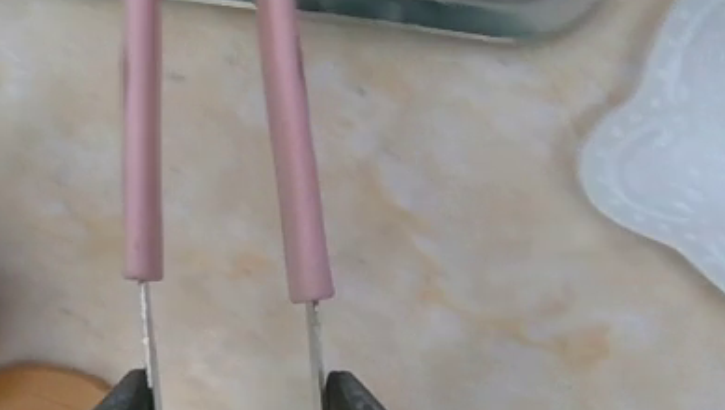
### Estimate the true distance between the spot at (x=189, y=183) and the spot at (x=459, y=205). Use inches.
4 in or so.

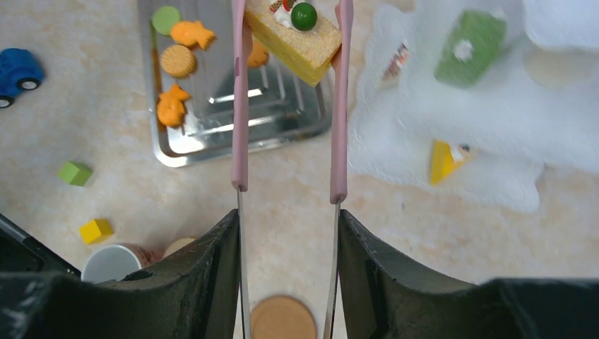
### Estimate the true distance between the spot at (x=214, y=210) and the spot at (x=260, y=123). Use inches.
5 in or so.

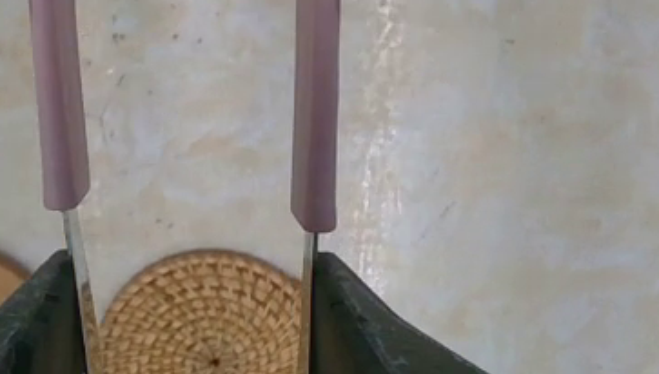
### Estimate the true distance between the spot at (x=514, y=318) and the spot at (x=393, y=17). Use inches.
6 in or so.

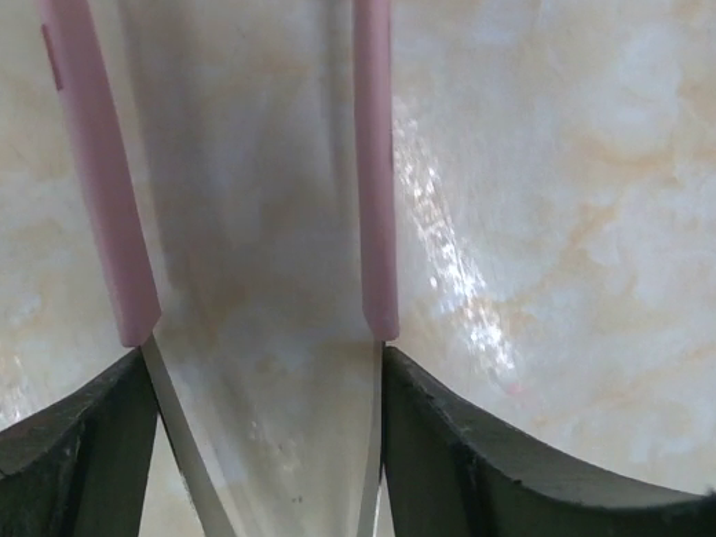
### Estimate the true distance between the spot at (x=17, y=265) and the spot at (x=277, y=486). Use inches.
4 in or so.

